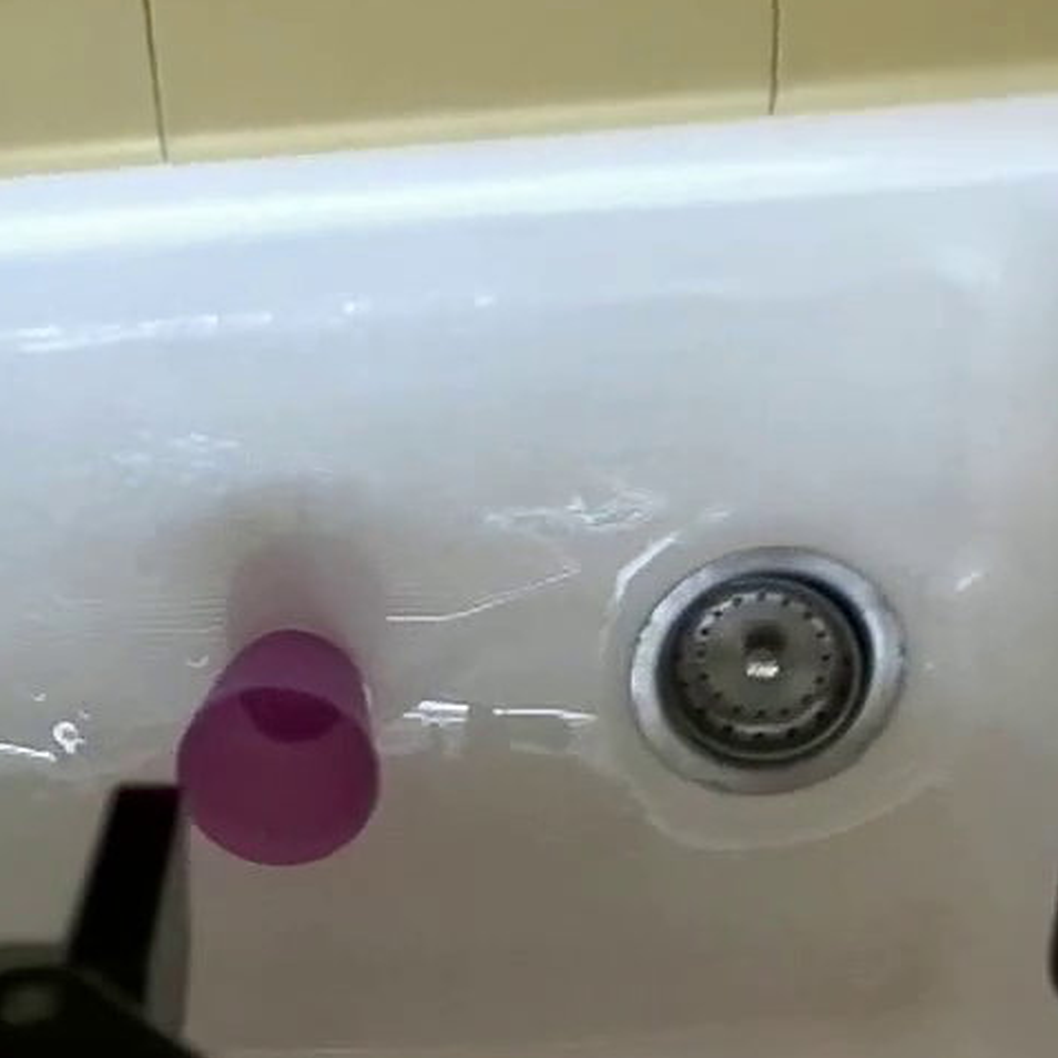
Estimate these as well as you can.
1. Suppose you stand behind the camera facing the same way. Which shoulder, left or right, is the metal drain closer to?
Right.
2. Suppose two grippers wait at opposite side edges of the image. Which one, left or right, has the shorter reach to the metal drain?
Right.
